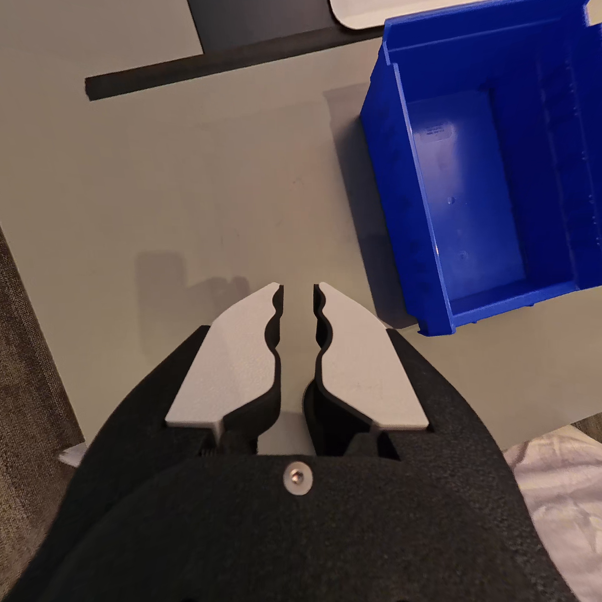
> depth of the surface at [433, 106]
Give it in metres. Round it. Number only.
0.33
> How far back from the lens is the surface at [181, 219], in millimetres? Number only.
299
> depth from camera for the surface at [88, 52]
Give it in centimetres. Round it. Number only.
28
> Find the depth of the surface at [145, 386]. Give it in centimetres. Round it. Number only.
7
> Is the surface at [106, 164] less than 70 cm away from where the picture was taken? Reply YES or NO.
YES.
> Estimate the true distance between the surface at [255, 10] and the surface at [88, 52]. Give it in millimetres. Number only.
194
